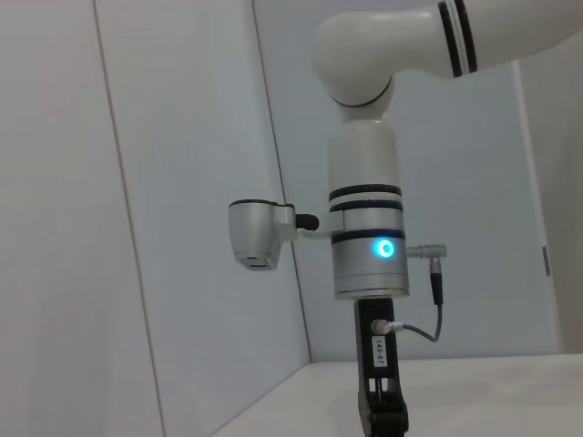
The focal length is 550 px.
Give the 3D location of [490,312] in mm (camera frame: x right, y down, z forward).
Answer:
(295, 132, 806)

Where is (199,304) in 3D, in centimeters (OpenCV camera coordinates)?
(-10.7, 10.4, 69.4)

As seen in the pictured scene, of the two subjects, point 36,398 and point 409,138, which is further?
point 409,138

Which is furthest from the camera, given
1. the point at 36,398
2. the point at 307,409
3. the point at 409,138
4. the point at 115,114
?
the point at 409,138

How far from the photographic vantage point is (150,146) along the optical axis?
656 millimetres

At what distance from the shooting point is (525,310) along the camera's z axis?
784 millimetres

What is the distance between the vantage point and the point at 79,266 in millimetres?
533

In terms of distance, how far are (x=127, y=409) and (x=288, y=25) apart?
2.118ft

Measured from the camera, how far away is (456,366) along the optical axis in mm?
806

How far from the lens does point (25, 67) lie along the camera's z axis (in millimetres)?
511

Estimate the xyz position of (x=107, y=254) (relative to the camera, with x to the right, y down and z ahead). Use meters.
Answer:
(-0.181, 0.034, 0.566)

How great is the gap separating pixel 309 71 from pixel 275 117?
95 mm

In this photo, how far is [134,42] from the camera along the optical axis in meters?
0.658

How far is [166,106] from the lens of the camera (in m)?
0.693

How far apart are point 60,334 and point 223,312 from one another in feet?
0.870

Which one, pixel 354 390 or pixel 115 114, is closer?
pixel 115 114

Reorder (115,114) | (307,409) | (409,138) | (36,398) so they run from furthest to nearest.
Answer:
(409,138), (307,409), (115,114), (36,398)

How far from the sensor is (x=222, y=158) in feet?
2.605

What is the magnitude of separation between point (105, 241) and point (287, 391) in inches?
15.16

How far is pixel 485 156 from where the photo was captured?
79.0cm

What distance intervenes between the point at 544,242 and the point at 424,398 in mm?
272

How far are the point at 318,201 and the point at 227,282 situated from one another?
0.779ft

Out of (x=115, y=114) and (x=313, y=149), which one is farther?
(x=313, y=149)
